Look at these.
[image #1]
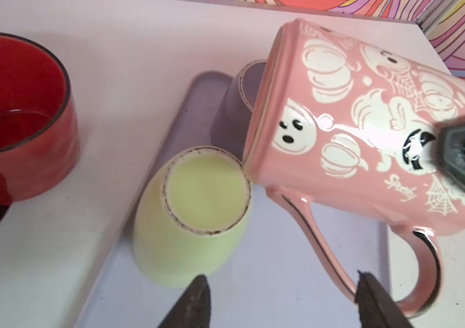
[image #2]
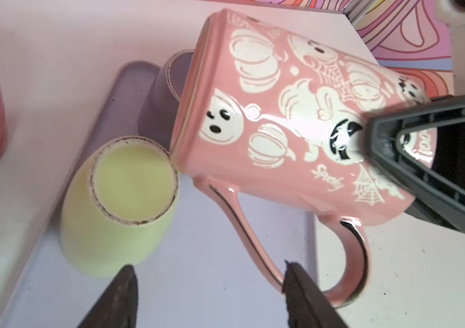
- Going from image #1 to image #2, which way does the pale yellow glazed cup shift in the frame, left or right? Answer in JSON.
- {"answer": "left"}
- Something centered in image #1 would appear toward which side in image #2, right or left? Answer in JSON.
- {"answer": "left"}
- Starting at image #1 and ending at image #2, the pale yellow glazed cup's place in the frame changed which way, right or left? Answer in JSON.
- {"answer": "left"}
